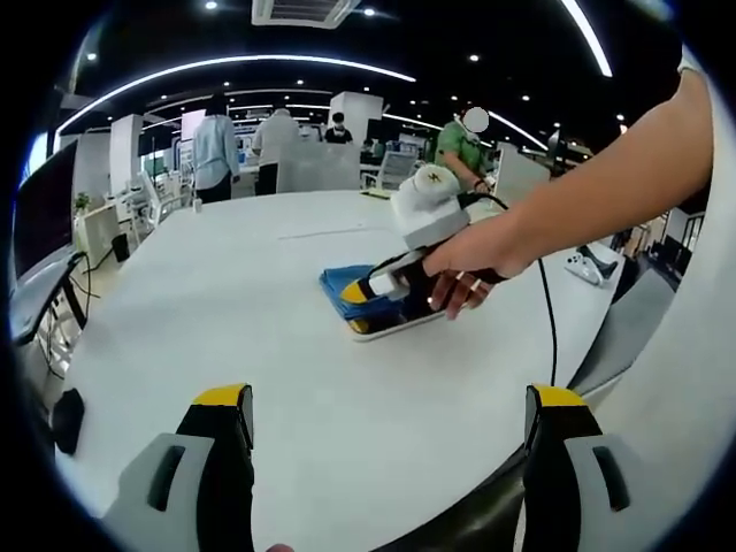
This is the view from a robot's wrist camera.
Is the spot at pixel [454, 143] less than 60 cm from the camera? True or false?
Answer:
false
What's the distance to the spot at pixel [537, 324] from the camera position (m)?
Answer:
The camera is 0.348 m from the spot at pixel [537, 324].
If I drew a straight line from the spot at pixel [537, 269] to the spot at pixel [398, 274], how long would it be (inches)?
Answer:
Somewhere around 19.6 in.
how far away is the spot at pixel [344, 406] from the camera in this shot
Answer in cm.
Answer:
It's roughly 20.7 cm from the lens.
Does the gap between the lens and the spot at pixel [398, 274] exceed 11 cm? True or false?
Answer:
true
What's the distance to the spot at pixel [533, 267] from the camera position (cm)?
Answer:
Maybe 56.9 cm.
